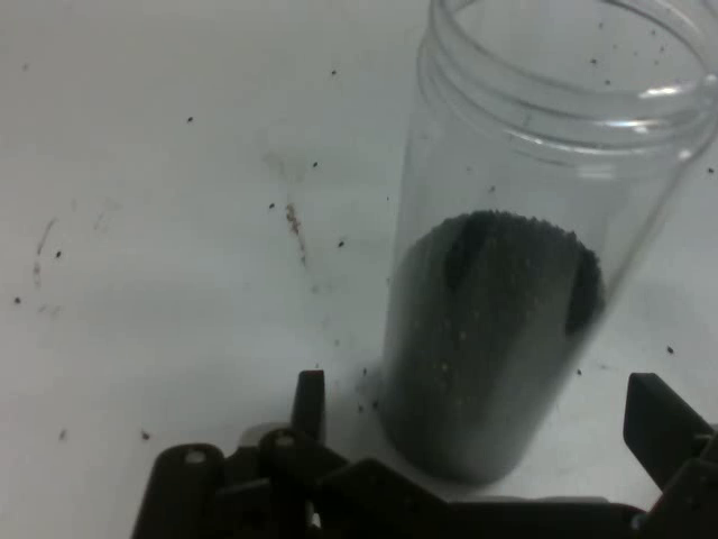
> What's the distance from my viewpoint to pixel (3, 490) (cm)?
It's about 24.9 cm away.
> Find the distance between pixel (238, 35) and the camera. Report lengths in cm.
42.4 cm or so.
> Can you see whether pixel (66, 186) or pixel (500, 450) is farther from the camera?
The more distant is pixel (66, 186).
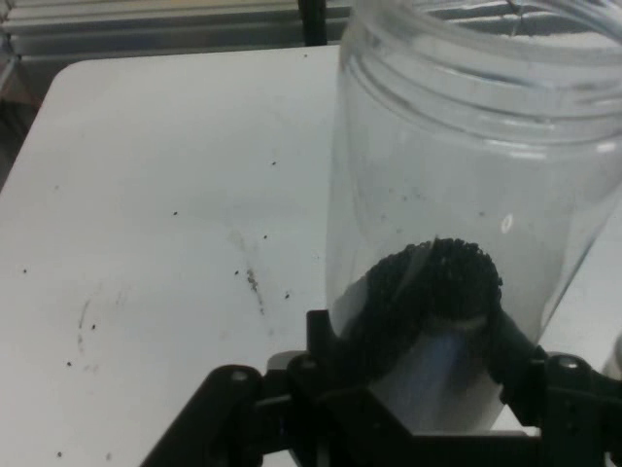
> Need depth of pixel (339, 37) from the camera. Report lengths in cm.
Somewhere near 70.7 cm.
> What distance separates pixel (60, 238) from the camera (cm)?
The depth is 44.7 cm.
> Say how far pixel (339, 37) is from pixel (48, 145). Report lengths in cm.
That's roughly 36.1 cm.
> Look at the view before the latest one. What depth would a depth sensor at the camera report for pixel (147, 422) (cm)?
Somewhere near 26.6 cm.
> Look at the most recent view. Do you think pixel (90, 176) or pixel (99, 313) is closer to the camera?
Pixel (99, 313) sits closer.
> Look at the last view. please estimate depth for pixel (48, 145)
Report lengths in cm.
It's roughly 51.8 cm from the lens.
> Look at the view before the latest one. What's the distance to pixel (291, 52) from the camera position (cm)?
41.5 cm from the camera.
